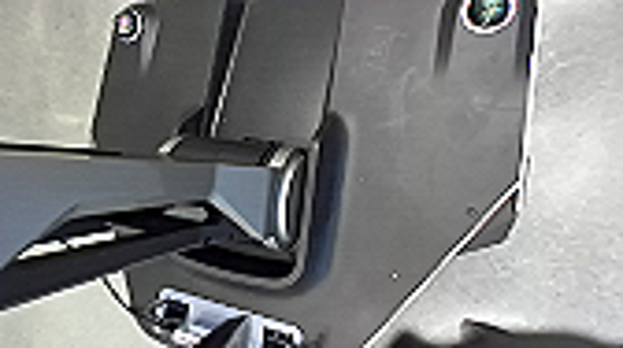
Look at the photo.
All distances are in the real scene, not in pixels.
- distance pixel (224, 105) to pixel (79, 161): 14.5 inches
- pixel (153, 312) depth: 18.9 inches
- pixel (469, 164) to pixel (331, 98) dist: 7.2 inches
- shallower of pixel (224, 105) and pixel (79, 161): Pixel (79, 161)
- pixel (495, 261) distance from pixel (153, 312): 23.3 inches
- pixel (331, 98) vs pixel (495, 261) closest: Pixel (331, 98)
